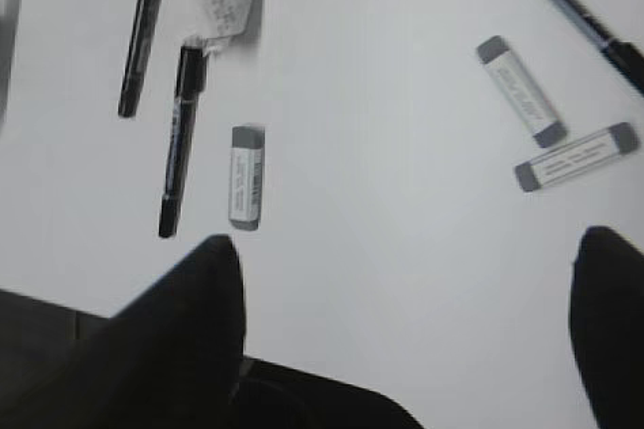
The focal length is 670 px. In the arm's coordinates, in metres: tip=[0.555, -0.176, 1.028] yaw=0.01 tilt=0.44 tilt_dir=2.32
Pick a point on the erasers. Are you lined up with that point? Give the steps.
Erasers: at (523, 90)
Spot straight below the gripper: (539, 142)
Error right in the picture ≈ -0.009 m
Error up in the picture ≈ 0.028 m
Picture right, in the arm's axes = (cos(yaw), sin(yaw)) = (cos(0.01), sin(0.01)) = (1.000, 0.010)
Picture up, in the arm's axes = (-sin(yaw), cos(yaw)) = (-0.010, 1.000)
Move = error right × picture right + error up × picture up = -0.009 × (1.000, 0.010) + 0.028 × (-0.010, 1.000) = (-0.009, 0.028) m
Goal = tip + move = (0.555, -0.176) + (-0.009, 0.028) = (0.546, -0.148) m
Length of the move = √((-0.009)² + 0.028²) = 0.029 m
Lined up (within 0.02 m)? 0.029 ≥ 0.02, so no
